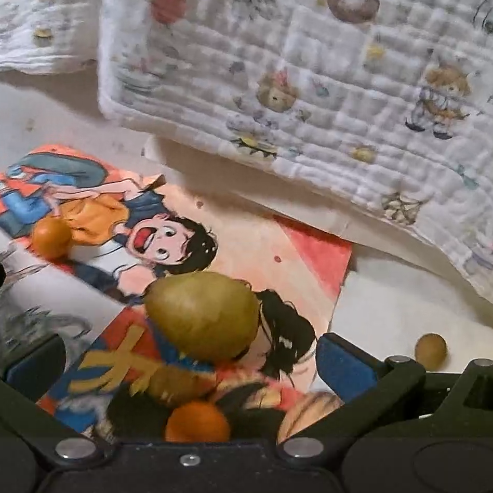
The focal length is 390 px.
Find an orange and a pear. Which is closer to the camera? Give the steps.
Orange: pixel (51, 237), depth ≈ 29.8 cm
Pear: pixel (202, 316), depth ≈ 22.2 cm
Depths: 22.2 < 29.8
Answer: pear
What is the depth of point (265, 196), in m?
0.33
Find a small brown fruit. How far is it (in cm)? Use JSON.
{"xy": [430, 347], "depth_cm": 24.6}
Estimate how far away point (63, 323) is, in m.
0.26
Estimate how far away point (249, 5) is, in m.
0.24
